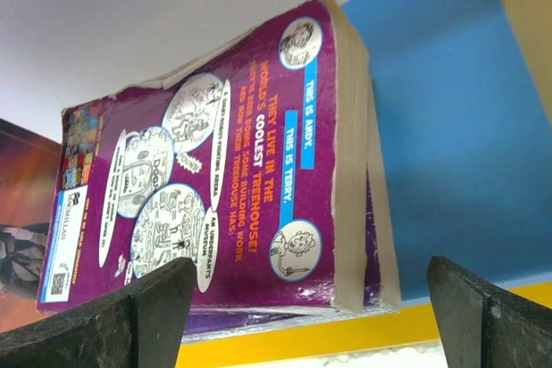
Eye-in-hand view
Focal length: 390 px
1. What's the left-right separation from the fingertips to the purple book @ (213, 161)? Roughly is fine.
0.04 m to the left.
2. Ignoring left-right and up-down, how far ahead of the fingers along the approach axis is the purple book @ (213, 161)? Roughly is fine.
0.05 m.
